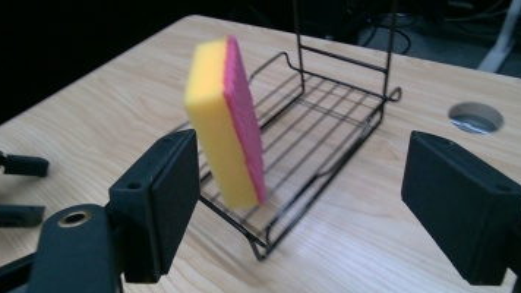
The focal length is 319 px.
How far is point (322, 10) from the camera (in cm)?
148.1
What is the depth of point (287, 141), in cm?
34.4
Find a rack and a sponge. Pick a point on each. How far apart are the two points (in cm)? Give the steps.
Rack: at (347, 61), depth ≈ 32.2 cm
Sponge: at (218, 127), depth ≈ 18.7 cm
Difference across the image ≈ 12.9 cm
Depth difference = 32.2 - 18.7 = 13.5 cm
Straight-line distance = sqrt(difference across the image^2 + depth difference^2) = sqrt(12.9^2 + 13.5^2) = 18.7 cm
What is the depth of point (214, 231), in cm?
27.9
